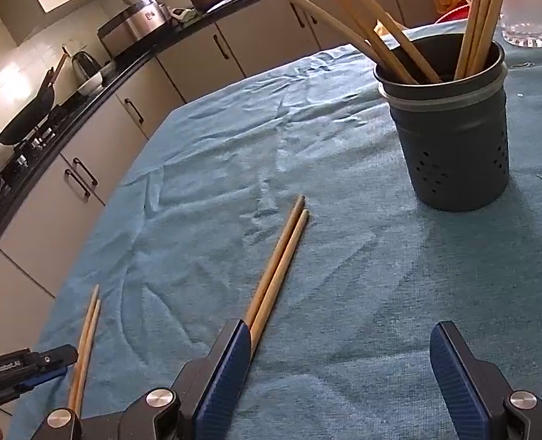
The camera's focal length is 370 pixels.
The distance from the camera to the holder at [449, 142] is 0.187 metres.
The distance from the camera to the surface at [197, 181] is 0.427 metres.
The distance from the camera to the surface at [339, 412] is 0.174 metres.
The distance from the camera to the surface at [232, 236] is 0.323 metres.
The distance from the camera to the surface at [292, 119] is 0.422 metres.
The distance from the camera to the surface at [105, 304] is 0.351 metres.
